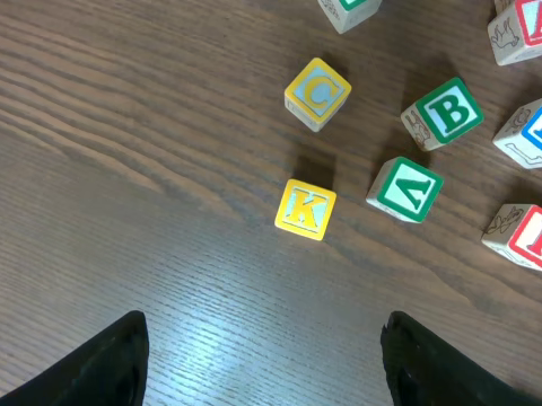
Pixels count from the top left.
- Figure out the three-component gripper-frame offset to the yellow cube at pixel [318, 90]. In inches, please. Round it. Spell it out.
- One inch right; one inch up; six inches forward.
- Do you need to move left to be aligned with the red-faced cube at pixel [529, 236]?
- No.
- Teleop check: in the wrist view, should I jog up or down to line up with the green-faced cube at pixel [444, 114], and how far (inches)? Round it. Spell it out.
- One inch up.
